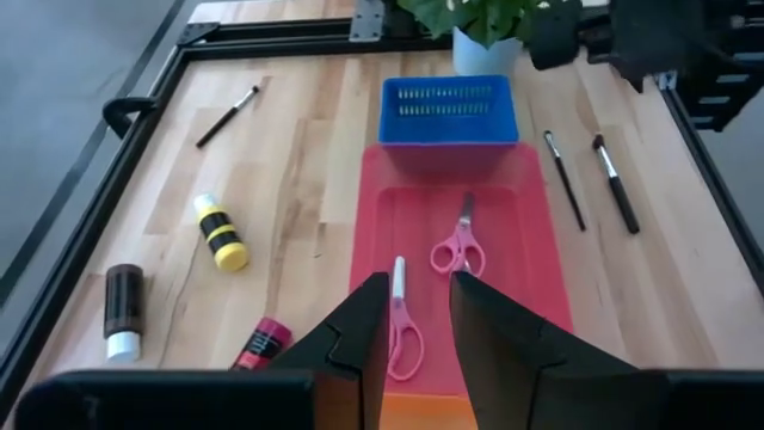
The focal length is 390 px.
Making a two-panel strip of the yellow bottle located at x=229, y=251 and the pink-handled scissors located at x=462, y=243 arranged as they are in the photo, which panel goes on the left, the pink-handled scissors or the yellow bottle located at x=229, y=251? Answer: The yellow bottle.
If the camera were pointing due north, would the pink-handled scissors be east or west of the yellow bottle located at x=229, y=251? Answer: East.
